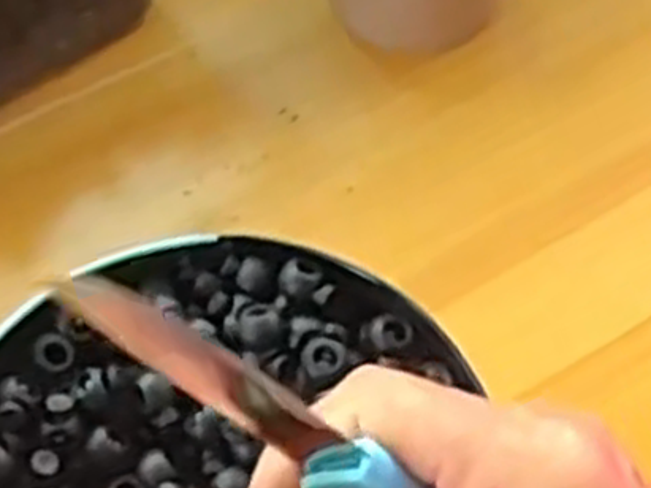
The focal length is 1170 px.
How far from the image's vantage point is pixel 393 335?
1.277 ft

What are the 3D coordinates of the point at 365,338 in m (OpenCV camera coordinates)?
(0.013, 0.032, 0.392)

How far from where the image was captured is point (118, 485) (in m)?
0.386

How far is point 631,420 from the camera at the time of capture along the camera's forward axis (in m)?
0.438

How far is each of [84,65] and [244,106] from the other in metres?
0.078

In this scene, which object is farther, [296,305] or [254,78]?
[254,78]

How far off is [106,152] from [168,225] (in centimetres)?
5.1

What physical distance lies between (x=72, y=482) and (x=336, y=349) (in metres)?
0.096

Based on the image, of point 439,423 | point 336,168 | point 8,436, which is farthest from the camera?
point 336,168

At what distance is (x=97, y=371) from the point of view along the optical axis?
0.388 m

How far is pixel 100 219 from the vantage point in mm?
497

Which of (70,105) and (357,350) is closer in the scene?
(357,350)

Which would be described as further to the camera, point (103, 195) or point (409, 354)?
point (103, 195)

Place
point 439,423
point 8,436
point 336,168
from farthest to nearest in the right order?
point 336,168 > point 8,436 > point 439,423

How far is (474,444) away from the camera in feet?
0.764

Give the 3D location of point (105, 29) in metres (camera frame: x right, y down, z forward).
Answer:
(-0.101, -0.099, 0.539)

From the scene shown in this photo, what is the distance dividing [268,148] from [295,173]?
0.74 inches

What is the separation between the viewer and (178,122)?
1.716 feet

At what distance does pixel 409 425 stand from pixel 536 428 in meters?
0.026

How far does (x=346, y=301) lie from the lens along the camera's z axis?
393mm

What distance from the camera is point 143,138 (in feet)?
1.702

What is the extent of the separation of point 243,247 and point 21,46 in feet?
0.536

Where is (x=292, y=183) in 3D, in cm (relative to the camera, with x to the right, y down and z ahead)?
(-1.4, -2.6, 50.0)
